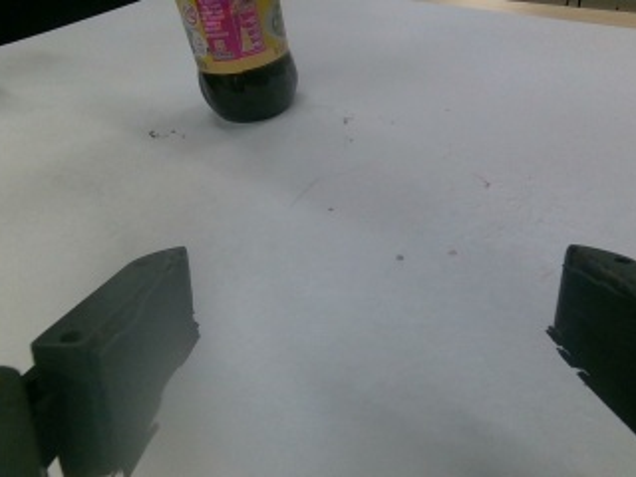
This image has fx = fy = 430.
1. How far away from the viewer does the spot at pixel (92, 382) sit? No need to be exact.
approximately 62mm
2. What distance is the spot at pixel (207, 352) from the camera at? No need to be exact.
approximately 160mm
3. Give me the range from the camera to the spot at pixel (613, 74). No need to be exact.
approximately 268mm
